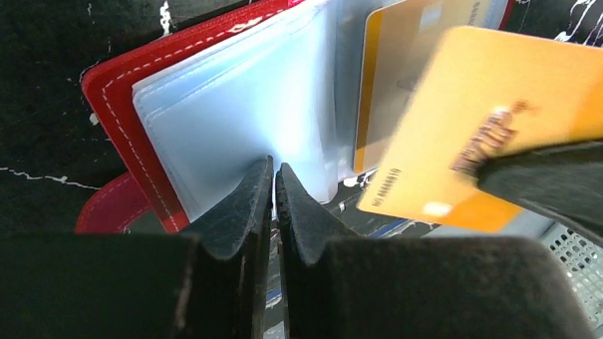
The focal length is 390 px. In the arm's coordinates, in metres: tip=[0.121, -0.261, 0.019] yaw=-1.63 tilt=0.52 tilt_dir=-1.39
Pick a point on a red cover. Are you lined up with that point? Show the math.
Red cover: at (108, 83)
Going straight down, the gripper lands at: (264, 157)
Offset right in the picture ≈ -0.045 m
Offset up in the picture ≈ 0.058 m
Picture right, in the arm's axes = (cos(yaw), sin(yaw)) = (cos(-1.63), sin(-1.63)) = (-0.059, -0.998)
Picture up, in the arm's axes = (-sin(yaw), cos(yaw)) = (0.998, -0.059)
Move = offset right · picture right + offset up · picture up = -0.045 · (-0.059, -0.998) + 0.058 · (0.998, -0.059) = (0.061, 0.041) m
Target = tip + move = (0.121, -0.261) + (0.061, 0.041) = (0.182, -0.220) m
Distance to move = √(0.061² + 0.041²) = 0.073 m
Lined up (within 0.02 m)? 0.073 ≥ 0.02, so no
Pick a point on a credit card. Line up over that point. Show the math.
Credit card: at (499, 93)
Going straight down, the gripper lands at: (264, 157)
Offset right in the picture ≈ 0.047 m
Offset up in the picture ≈ 0.049 m
Picture right, in the arm's axes = (cos(yaw), sin(yaw)) = (cos(-1.63), sin(-1.63)) = (-0.059, -0.998)
Picture up, in the arm's axes = (-sin(yaw), cos(yaw)) = (0.998, -0.059)
Move = offset right · picture right + offset up · picture up = 0.047 · (-0.059, -0.998) + 0.049 · (0.998, -0.059) = (0.046, -0.050) m
Target = tip + move = (0.121, -0.261) + (0.046, -0.050) = (0.167, -0.311) m
Distance to move = √(0.046² + (-0.050)²) = 0.068 m
Lined up already (within 0.02 m)? 0.068 ≥ 0.02, so no
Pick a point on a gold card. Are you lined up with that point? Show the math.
Gold card: at (405, 30)
Going straight down, the gripper lands at: (264, 157)
Offset right in the picture ≈ 0.046 m
Offset up in the picture ≈ 0.050 m
Picture right, in the arm's axes = (cos(yaw), sin(yaw)) = (cos(-1.63), sin(-1.63)) = (-0.059, -0.998)
Picture up, in the arm's axes = (-sin(yaw), cos(yaw)) = (0.998, -0.059)
Move = offset right · picture right + offset up · picture up = 0.046 · (-0.059, -0.998) + 0.050 · (0.998, -0.059) = (0.047, -0.049) m
Target = tip + move = (0.121, -0.261) + (0.047, -0.049) = (0.168, -0.310) m
Distance to move = √(0.047² + (-0.049)²) = 0.068 m
Lined up (within 0.02 m)? 0.068 ≥ 0.02, so no
